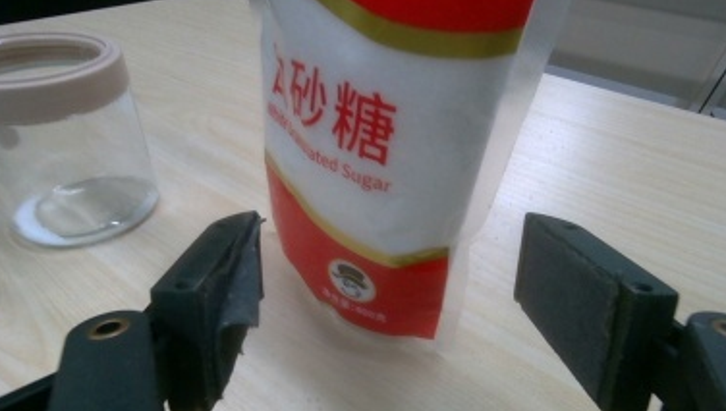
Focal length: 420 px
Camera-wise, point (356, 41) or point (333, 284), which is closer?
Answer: Point (356, 41).
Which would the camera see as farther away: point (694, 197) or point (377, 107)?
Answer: Point (694, 197).
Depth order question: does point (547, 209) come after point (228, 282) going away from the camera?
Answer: Yes.
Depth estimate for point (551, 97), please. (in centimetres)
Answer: 43.1 cm.
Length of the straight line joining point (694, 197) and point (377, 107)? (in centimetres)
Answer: 29.7 cm.
